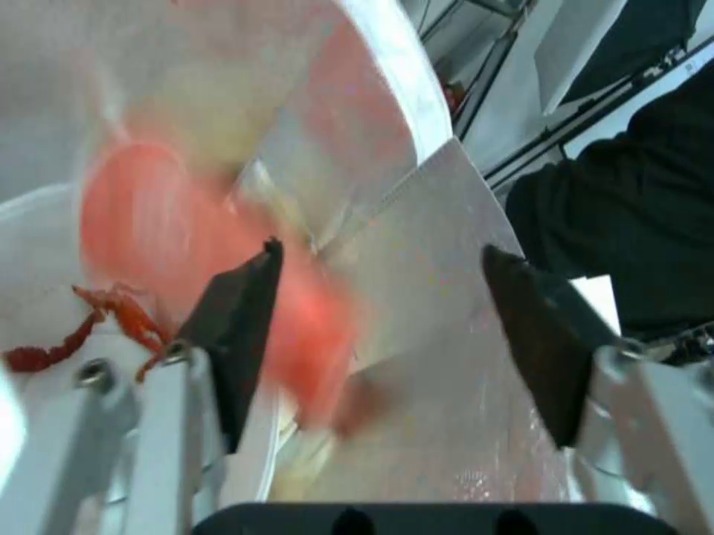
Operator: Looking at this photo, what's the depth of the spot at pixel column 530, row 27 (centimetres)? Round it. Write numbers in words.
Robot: two hundred ten centimetres
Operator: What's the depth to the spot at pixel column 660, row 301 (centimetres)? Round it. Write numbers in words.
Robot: fifty-eight centimetres
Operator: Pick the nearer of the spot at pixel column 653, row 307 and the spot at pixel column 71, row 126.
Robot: the spot at pixel column 71, row 126
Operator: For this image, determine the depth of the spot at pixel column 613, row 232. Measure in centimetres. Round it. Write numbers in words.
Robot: sixty-one centimetres
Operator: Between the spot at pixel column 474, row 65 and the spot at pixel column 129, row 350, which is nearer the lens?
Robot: the spot at pixel column 129, row 350
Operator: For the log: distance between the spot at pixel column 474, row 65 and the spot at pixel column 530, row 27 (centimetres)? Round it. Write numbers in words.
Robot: thirty-four centimetres
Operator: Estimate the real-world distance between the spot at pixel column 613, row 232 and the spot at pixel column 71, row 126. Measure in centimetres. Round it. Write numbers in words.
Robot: seventy-four centimetres
